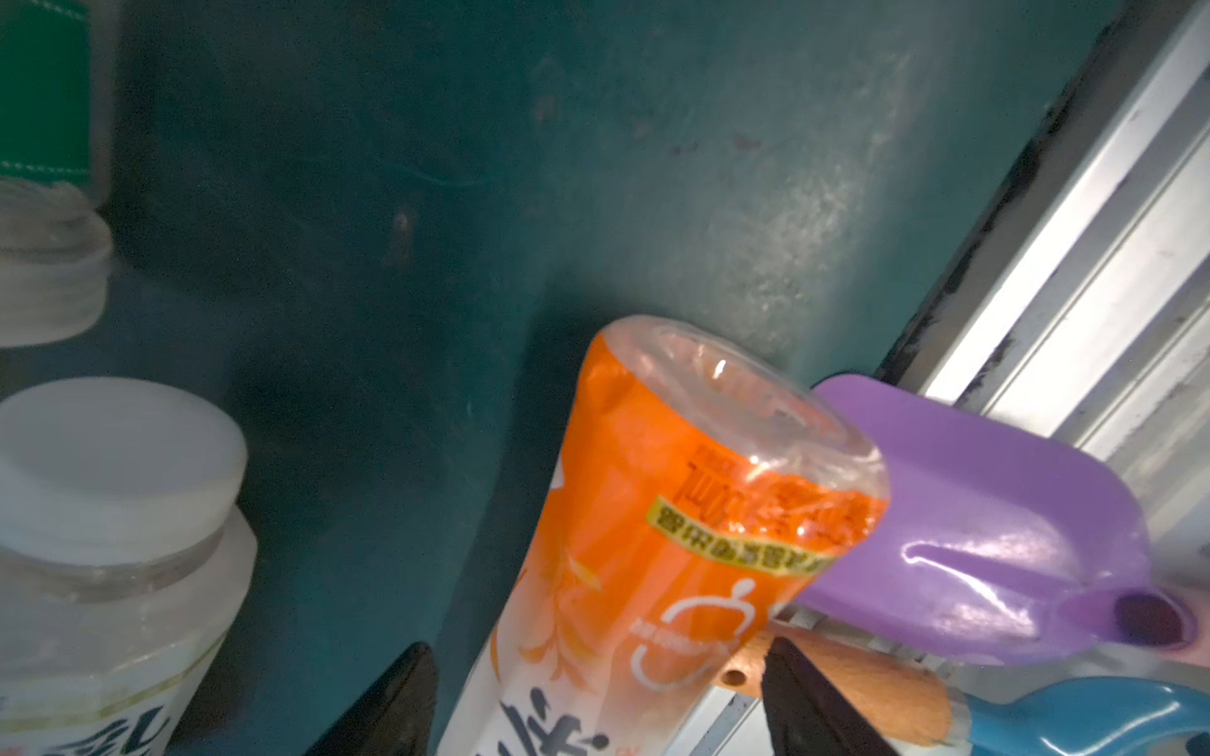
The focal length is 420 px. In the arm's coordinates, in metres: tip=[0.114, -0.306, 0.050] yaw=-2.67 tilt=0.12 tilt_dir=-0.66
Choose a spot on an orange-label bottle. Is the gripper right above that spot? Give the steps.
Orange-label bottle: pixel (687, 523)
Spot straight below the gripper: (598, 531)
Error right in the picture ≈ 0.017 m
Error up in the picture ≈ 0.038 m
Picture right, in the arm's axes = (cos(yaw), sin(yaw)) = (cos(-2.67), sin(-2.67)) = (-0.891, -0.454)
Picture up, in the arm's axes = (-sin(yaw), cos(yaw)) = (0.454, -0.891)
Move = error right × picture right + error up × picture up = 0.017 × (-0.891, -0.454) + 0.038 × (0.454, -0.891) = (0.002, -0.042) m
Goal = tip + move = (0.114, -0.306) + (0.002, -0.042) = (0.116, -0.348) m
Distance to move = √(0.002² + (-0.042)²) = 0.042 m
Lined up (within 0.02 m)? 0.042 ≥ 0.02, so no
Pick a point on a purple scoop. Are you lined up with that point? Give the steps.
Purple scoop: pixel (982, 523)
Spot straight below the gripper: (598, 531)
Error right in the picture ≈ 0.101 m
Error up in the picture ≈ 0.017 m
Picture right, in the arm's axes = (cos(yaw), sin(yaw)) = (cos(-2.67), sin(-2.67)) = (-0.891, -0.454)
Picture up, in the arm's axes = (-sin(yaw), cos(yaw)) = (0.454, -0.891)
Move = error right × picture right + error up × picture up = 0.101 × (-0.891, -0.454) + 0.017 × (0.454, -0.891) = (-0.082, -0.061) m
Goal = tip + move = (0.114, -0.306) + (-0.082, -0.061) = (0.032, -0.367) m
Distance to move = √((-0.082)² + (-0.061)²) = 0.102 m
Lined up (within 0.02 m)? 0.102 ≥ 0.02, so no
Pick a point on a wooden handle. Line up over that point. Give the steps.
Wooden handle: pixel (880, 692)
Spot straight below the gripper: (598, 531)
Error right in the picture ≈ 0.086 m
Error up in the picture ≈ -0.037 m
Picture right, in the arm's axes = (cos(yaw), sin(yaw)) = (cos(-2.67), sin(-2.67)) = (-0.891, -0.454)
Picture up, in the arm's axes = (-sin(yaw), cos(yaw)) = (0.454, -0.891)
Move = error right × picture right + error up × picture up = 0.086 × (-0.891, -0.454) + (-0.037) × (0.454, -0.891) = (-0.093, -0.006) m
Goal = tip + move = (0.114, -0.306) + (-0.093, -0.006) = (0.021, -0.312) m
Distance to move = √((-0.093)² + (-0.006)²) = 0.093 m
Lined up before moving (within 0.02 m)? 0.093 ≥ 0.02, so no
